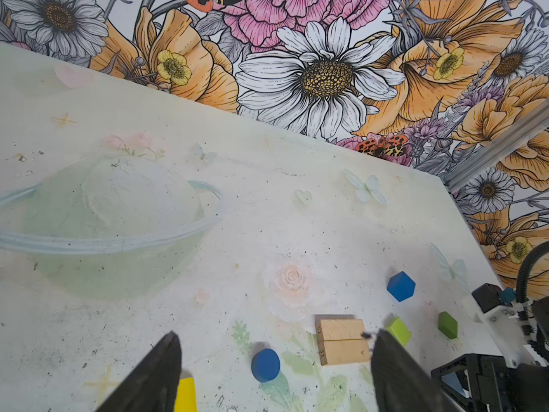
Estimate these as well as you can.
Operator: Pick the farther one: the round blue block seen at [265, 366] or the light green cube seen at [399, 328].
Robot: the light green cube
Operator: Edge to edge, how wide is the round blue block seen at [265, 366]?
Robot: 33 millimeters
Operator: Calculate the distance from the dark blue cube seen at [402, 285] to the light green cube seen at [399, 328].
Robot: 66 millimeters
